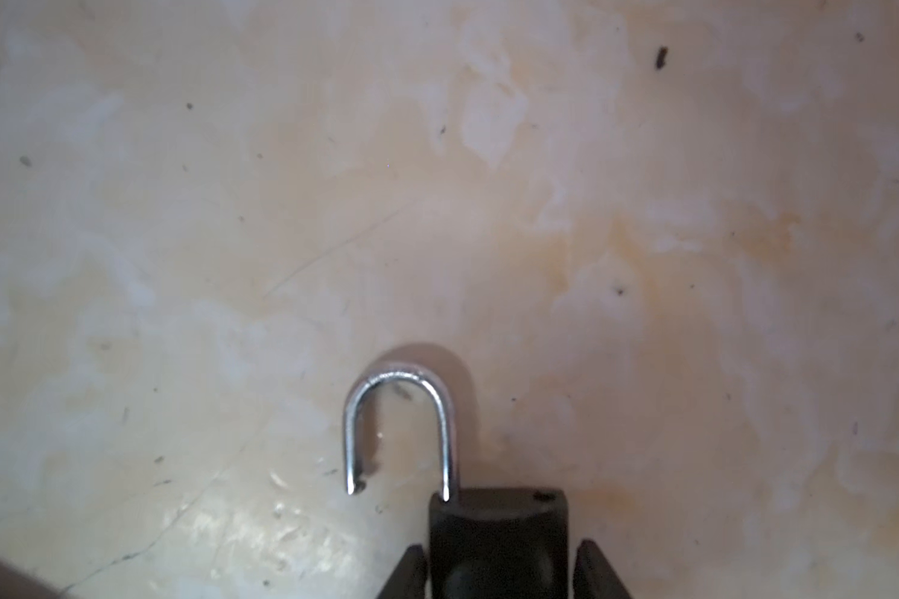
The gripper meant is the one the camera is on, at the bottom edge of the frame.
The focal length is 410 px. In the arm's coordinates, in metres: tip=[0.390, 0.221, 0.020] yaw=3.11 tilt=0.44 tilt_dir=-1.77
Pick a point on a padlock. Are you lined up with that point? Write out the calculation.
Padlock: pixel (496, 528)
Going straight down, the gripper lands at: (493, 572)
Gap right in the picture ≈ 0.001 m
Gap up in the picture ≈ 0.013 m
Picture right, in the arm's axes = (cos(yaw), sin(yaw)) = (cos(3.11), sin(3.11)) = (-1.000, 0.032)
Picture up, in the arm's axes = (-sin(yaw), cos(yaw)) = (-0.032, -1.000)
Move = gap right × picture right + gap up × picture up = 0.001 × (-1.000, 0.032) + 0.013 × (-0.032, -1.000) = (-0.001, -0.013) m
New position = tip + move = (0.390, 0.221) + (-0.001, -0.013) = (0.389, 0.208) m
Length of the move = √((-0.001)² + (-0.013)²) = 0.013 m
Lined up (within 0.02 m)? 0.013 < 0.02, so yes
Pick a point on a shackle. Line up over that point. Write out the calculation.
Shackle: pixel (384, 373)
Going straight down, the gripper lands at: (493, 572)
Gap right in the picture ≈ -0.025 m
Gap up in the picture ≈ 0.043 m
Picture right, in the arm's axes = (cos(yaw), sin(yaw)) = (cos(3.11), sin(3.11)) = (-1.000, 0.032)
Picture up, in the arm's axes = (-sin(yaw), cos(yaw)) = (-0.032, -1.000)
Move = gap right × picture right + gap up × picture up = -0.025 × (-1.000, 0.032) + 0.043 × (-0.032, -1.000) = (0.024, -0.044) m
New position = tip + move = (0.390, 0.221) + (0.024, -0.044) = (0.414, 0.177) m
Length of the move = √(0.024² + (-0.044)²) = 0.050 m
Lined up before moving (within 0.02 m)? 0.050 ≥ 0.02, so no
